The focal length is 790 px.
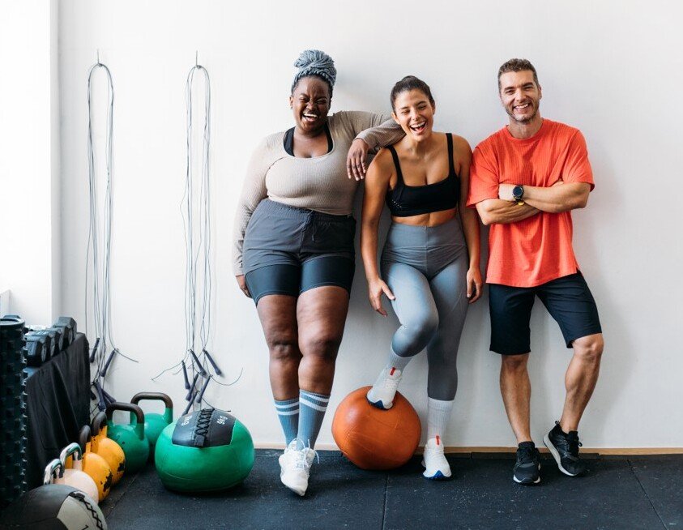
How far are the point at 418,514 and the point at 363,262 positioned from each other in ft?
3.45

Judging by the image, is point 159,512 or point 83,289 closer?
point 159,512

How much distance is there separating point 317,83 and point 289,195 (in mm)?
462

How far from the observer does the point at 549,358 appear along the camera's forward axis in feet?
11.5

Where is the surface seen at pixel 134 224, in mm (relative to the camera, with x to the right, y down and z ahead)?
(-932, -184, 3561)

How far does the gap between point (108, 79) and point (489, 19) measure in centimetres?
168

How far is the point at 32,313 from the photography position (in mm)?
3512

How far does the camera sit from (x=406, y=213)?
3.29m

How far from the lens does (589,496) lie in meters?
3.06

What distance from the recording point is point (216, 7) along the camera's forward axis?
3430 millimetres

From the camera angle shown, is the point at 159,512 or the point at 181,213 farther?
the point at 181,213

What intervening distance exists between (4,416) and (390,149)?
1.76 meters

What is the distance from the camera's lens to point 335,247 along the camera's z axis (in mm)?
3252

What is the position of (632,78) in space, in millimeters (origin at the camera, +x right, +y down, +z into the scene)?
(1233, -792, 3357)

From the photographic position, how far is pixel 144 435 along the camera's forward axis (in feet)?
10.9

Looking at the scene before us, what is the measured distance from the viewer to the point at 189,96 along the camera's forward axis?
137 inches

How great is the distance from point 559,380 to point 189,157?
6.27 feet

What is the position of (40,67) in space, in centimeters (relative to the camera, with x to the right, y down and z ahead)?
(-130, -85, 343)

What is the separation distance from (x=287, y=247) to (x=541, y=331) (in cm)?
119

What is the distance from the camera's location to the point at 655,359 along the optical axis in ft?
11.4

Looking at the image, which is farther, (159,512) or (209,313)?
(209,313)
